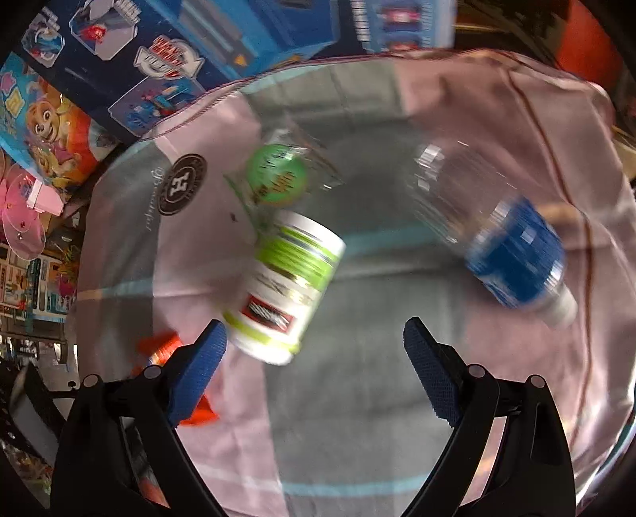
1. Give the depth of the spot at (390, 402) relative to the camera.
roughly 146 millimetres
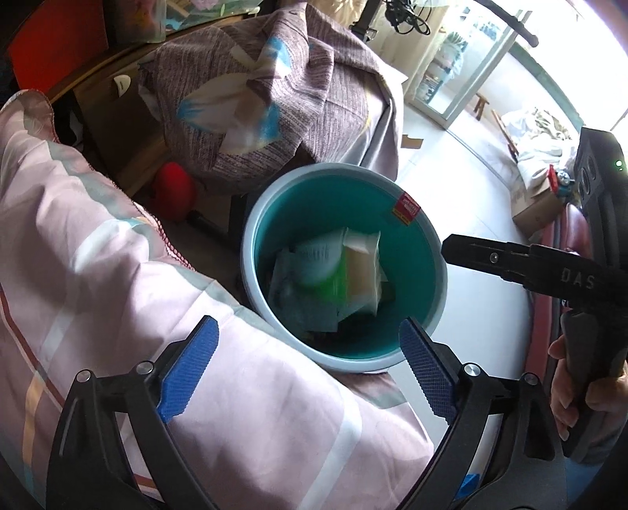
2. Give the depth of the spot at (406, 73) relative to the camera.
roughly 917 millimetres
